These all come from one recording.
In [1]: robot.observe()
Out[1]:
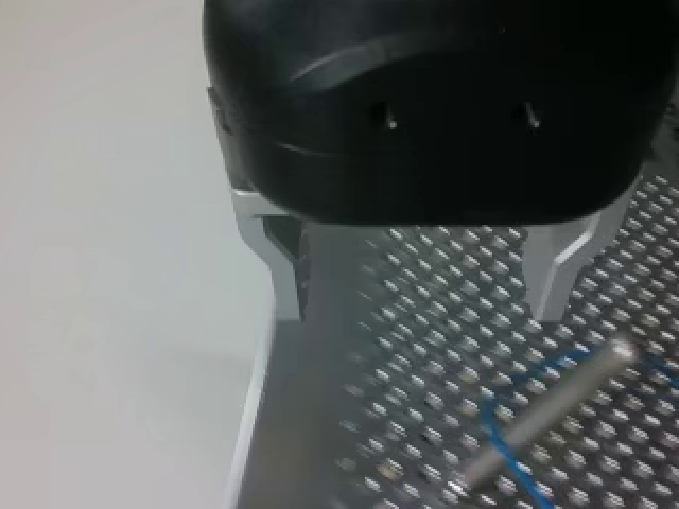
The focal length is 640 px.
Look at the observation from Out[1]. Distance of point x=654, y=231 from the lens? 44.7 cm
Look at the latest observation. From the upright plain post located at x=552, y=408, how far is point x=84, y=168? 30.5 cm
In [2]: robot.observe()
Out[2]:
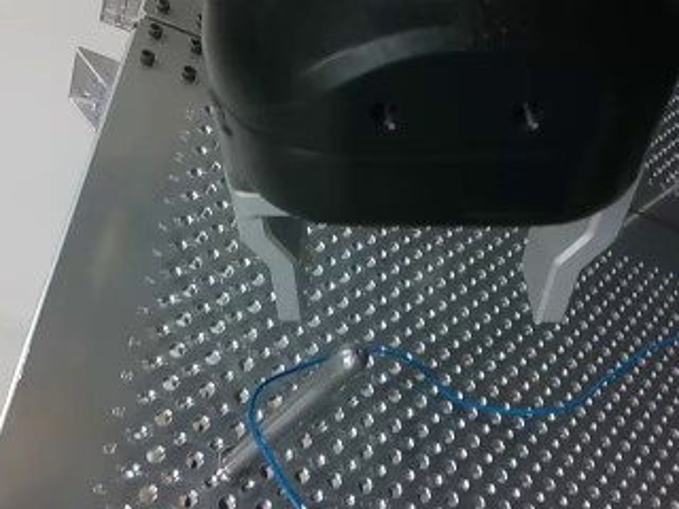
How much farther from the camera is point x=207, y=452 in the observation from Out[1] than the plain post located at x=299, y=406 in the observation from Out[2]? 4.9 cm
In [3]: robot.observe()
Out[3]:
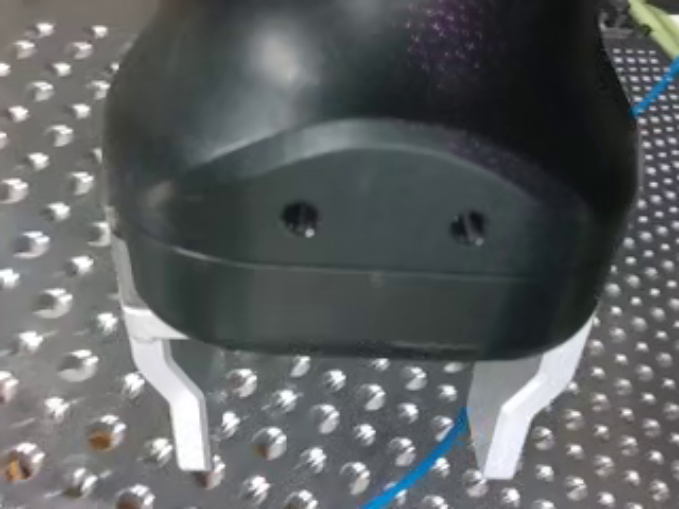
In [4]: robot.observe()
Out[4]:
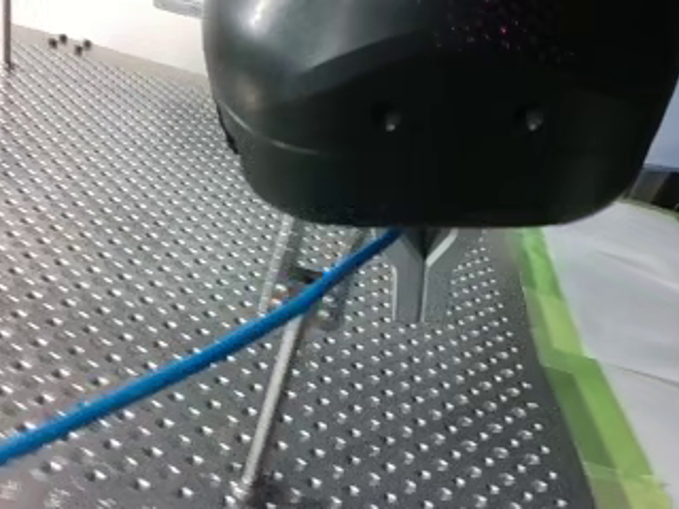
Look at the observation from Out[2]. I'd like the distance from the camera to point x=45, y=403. 32.8 cm
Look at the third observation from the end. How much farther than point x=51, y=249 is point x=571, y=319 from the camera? 15.3 cm
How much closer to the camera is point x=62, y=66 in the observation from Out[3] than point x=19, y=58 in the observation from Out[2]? 24.2 cm
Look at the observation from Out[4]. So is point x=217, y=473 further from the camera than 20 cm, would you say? Yep
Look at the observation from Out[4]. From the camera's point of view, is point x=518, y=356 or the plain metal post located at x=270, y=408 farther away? Point x=518, y=356
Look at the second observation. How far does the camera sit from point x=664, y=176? 71.5 cm
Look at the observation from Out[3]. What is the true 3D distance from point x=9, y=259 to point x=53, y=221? 1.6 cm
